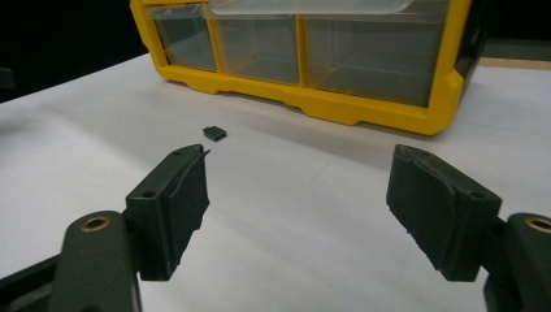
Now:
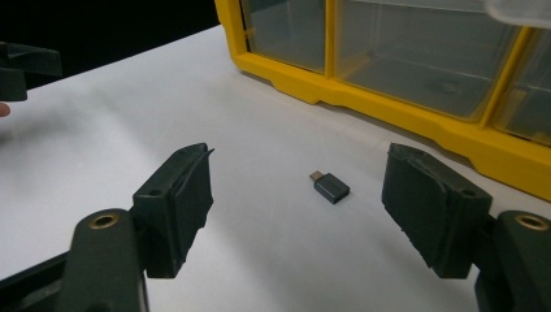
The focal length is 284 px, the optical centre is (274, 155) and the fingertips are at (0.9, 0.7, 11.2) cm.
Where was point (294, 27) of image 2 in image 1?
[204, 46]
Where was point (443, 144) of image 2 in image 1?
[287, 102]
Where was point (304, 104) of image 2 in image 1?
[209, 95]
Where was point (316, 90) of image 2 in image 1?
[214, 83]
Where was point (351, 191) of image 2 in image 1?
[227, 134]
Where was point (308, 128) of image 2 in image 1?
[208, 107]
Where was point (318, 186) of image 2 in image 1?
[206, 133]
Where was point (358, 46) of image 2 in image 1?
[242, 52]
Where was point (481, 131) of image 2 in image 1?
[302, 89]
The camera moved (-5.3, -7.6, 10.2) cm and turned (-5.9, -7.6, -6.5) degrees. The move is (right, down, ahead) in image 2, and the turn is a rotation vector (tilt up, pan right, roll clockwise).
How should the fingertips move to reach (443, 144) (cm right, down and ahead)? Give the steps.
Match in image 1: (287, 102)
Lens distortion: small
Without the rotation = (287, 102) rotated by (5.9, 7.6, 6.5) degrees = (334, 74)
Shift in x = 334 - 443 = -109 px
Pixels from centre = 334 - 274 = 60 px
Depth = (focal length * move right - pixels from centre * move ahead) / shift = (284 * (-5.3) - 60 * 10.2) / (-109) = (-1505.2 - 612) / (-109) = -2117.2 / (-109) = 19.4 cm
Right of the camera: about 11.7 cm
Down from the camera: about -0.7 cm
From the fingertips = (right, down, depth) - fingertips = (11.7, -0.7, 19.4) - (0.9, 0.7, 11.2) = (10.8, -1.4, 8.2) cm
Between the fingers? no
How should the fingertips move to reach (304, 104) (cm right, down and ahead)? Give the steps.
Match in image 1: (209, 95)
Lens distortion: small
Without the rotation = (209, 95) rotated by (5.9, 7.6, 6.5) degrees = (255, 60)
Shift in x = 255 - 304 = -49 px
Pixels from centre = 255 - 274 = -19 px
Depth = (focal length * move right - pixels from centre * move ahead) / shift = (284 * (-5.3) - (-19) * 10.2) / (-49) = (-1505.2 - (-193.8)) / (-49) = -1311.4 / (-49) = 26.8 cm
Right of the camera = (x - centre x) * depth / focal length = (304 - 274) * 26.8 / 284 = 2.8 cm
Down from the camera = (y - centre y) * depth / focal length = (104 - 155) * 26.8 / 284 = -4.8 cm
From the fingertips = (right, down, depth) - fingertips = (2.8, -4.8, 26.8) - (0.9, 0.7, 11.2) = (1.9, -5.5, 15.6) cm
Between the fingers? no
